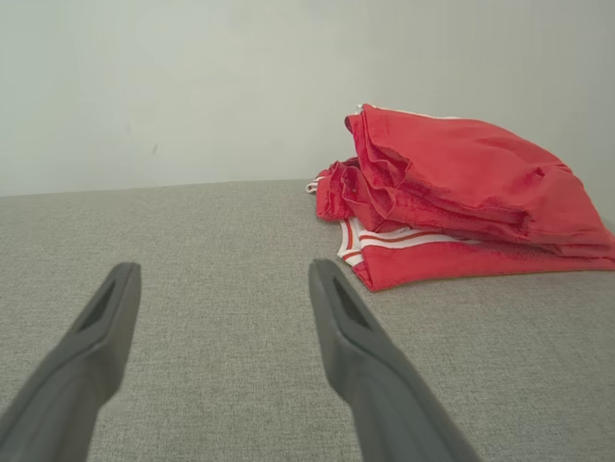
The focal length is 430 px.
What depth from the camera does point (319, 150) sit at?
65.9cm

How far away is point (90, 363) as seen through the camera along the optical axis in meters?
0.075

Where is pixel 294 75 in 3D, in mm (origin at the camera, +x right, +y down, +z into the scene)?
(-21, -214, 607)

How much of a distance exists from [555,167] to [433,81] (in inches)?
13.09

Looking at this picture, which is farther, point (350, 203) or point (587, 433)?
point (350, 203)

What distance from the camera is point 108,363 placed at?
7.9 cm

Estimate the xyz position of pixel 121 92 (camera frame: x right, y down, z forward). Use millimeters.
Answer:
(-263, -196, 580)

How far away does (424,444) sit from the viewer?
6.6 cm

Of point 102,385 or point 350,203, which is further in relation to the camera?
point 350,203

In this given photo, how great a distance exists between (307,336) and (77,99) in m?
0.521

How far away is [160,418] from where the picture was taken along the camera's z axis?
7.84 inches

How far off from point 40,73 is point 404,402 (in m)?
0.664

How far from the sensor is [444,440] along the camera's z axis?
0.066 m

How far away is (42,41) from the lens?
0.537 m

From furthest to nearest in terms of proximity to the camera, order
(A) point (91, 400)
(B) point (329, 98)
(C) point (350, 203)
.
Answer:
(B) point (329, 98), (C) point (350, 203), (A) point (91, 400)

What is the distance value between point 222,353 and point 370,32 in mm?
509

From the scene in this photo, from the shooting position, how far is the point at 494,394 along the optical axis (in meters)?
0.231

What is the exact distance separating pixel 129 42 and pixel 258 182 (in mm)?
276

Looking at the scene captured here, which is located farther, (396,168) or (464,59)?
(464,59)

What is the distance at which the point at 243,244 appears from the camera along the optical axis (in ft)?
1.126

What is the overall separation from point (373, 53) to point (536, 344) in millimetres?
464

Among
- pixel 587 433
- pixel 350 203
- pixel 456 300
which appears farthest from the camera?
pixel 350 203

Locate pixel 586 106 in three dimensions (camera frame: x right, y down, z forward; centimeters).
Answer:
(39.9, -17.8, 68.8)
